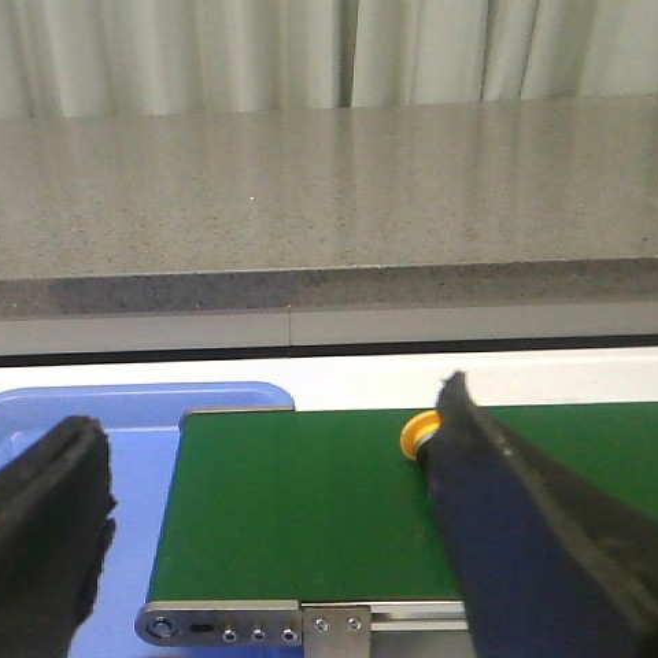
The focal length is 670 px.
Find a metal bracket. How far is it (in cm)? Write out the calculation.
Location: (337, 631)
Opposite edges: (303, 631), (370, 631)
Apparent size = 370 − 303 = 67 px
Real size ≈ 3.3 cm
Distance = focal length × real size / apparent size = 670 × 3.3 / 67 = 33.0 cm
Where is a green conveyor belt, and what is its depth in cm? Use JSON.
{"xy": [300, 506], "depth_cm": 38.6}
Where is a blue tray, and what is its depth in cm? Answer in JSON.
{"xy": [139, 417], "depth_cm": 55.6}
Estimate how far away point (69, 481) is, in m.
0.095
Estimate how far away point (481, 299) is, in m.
0.618
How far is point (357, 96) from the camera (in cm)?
120.3
